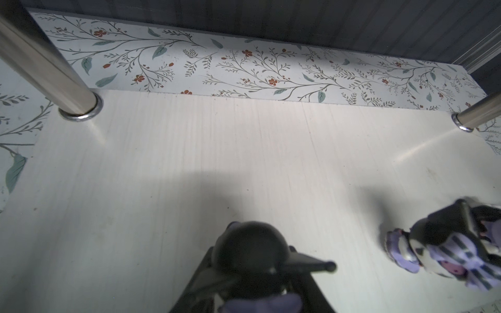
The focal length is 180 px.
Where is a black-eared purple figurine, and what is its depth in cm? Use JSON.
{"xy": [451, 244], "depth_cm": 10.3}
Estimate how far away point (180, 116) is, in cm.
16.6
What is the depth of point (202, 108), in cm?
17.5
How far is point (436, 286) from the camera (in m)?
0.145
